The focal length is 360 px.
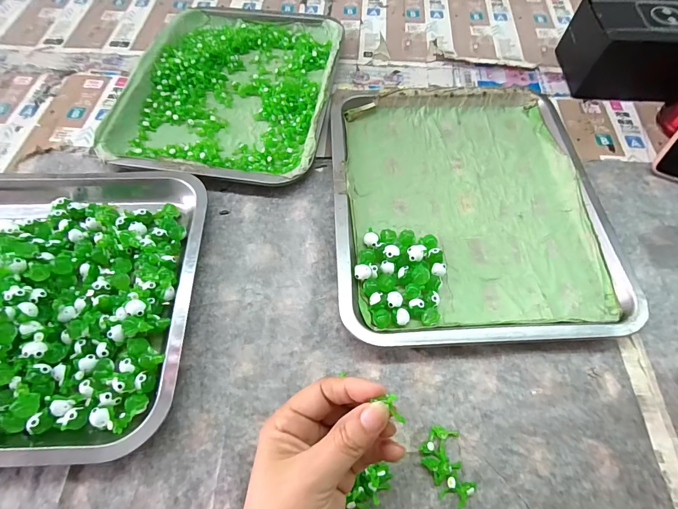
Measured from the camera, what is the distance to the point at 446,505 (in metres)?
0.247

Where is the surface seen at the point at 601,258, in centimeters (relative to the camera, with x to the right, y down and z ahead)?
(24.5, 0.4, 33.2)

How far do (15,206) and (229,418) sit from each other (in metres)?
0.320

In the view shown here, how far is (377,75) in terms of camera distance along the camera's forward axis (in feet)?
1.597

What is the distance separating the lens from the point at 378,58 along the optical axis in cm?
50.2

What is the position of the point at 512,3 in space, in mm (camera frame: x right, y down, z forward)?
(267, -386, 563)

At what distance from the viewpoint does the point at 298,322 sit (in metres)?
0.313

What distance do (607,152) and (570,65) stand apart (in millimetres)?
138

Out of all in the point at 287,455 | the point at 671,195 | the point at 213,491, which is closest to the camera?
the point at 287,455

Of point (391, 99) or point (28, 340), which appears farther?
point (391, 99)

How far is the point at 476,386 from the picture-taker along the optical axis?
28.8 cm

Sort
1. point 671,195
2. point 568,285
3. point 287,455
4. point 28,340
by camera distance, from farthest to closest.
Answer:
1. point 671,195
2. point 568,285
3. point 28,340
4. point 287,455

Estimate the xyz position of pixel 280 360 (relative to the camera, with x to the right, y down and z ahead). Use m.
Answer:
(-0.049, 0.089, 0.299)

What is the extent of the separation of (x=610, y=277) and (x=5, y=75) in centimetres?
74.7

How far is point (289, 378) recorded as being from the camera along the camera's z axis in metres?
0.291

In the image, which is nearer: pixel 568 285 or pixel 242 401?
pixel 242 401

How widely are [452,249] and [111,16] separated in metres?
0.596

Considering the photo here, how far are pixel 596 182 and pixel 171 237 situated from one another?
0.447 metres

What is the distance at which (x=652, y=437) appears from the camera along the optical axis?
0.880ft

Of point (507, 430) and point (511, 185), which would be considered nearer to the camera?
point (507, 430)

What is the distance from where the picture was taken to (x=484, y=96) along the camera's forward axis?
0.436m

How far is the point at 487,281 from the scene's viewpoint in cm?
33.4

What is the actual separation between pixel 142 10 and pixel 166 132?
271 mm
